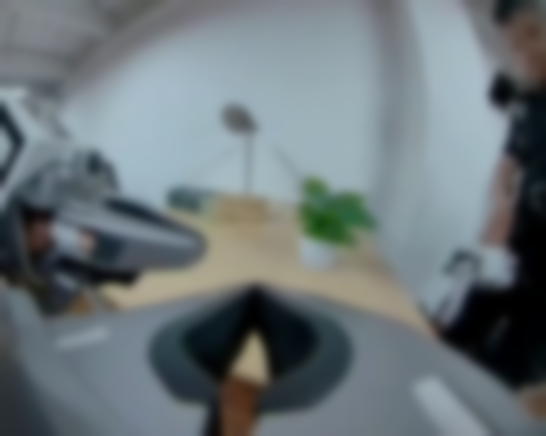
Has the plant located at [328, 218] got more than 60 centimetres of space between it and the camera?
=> No
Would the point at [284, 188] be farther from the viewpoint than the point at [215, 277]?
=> Yes
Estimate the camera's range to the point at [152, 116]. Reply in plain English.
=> The distance from the camera to the point at [152, 116] is 108.4 centimetres.
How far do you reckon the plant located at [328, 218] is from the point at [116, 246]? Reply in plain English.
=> The plant located at [328, 218] and the point at [116, 246] sit about 34.1 centimetres from each other.
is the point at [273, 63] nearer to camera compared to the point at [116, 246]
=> No
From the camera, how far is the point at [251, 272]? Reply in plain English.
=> The distance from the camera to the point at [251, 272] is 35.8 centimetres.
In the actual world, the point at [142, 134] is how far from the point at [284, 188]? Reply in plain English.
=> The straight-line distance between the point at [142, 134] and the point at [284, 188] is 137.5 centimetres.
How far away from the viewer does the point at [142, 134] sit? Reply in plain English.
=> The z-distance from the camera to the point at [142, 134] is 114.9 centimetres.
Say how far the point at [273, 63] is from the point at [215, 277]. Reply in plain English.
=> The point at [273, 63] and the point at [215, 277] are 124.1 centimetres apart.
